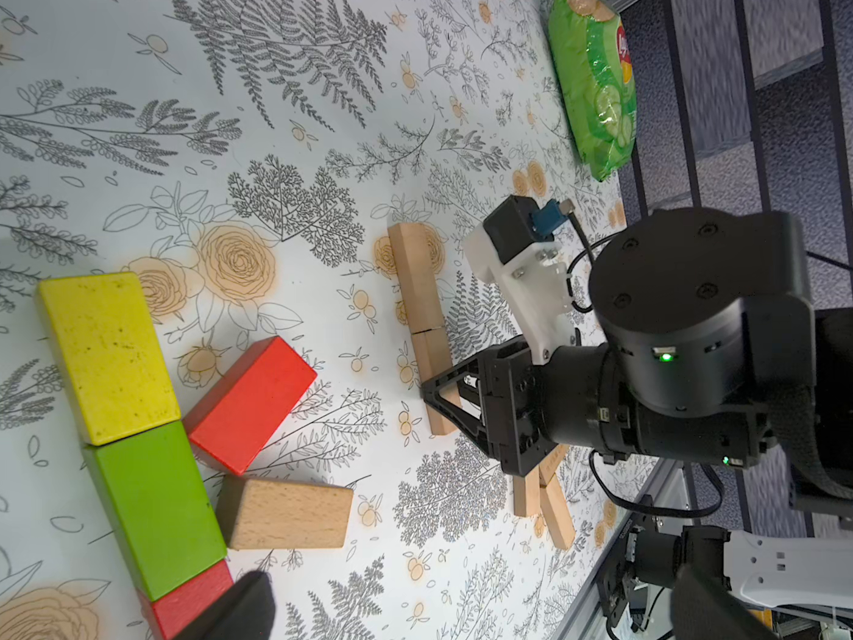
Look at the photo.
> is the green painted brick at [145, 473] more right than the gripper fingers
No.
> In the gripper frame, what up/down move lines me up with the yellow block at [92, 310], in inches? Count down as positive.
-1.3
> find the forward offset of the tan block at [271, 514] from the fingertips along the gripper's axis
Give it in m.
0.080
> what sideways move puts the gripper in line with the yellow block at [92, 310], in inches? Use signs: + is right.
-5.5
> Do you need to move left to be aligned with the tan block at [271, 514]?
Yes.
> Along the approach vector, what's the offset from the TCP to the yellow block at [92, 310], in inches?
3.2
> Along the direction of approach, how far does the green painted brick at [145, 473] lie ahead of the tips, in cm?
6.2
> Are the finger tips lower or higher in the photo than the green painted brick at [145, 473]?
Lower.
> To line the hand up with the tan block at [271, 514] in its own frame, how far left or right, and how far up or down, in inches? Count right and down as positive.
[-3.6, 2.5]
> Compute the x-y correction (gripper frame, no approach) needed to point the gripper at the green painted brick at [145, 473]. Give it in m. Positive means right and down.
[-0.126, 0.024]
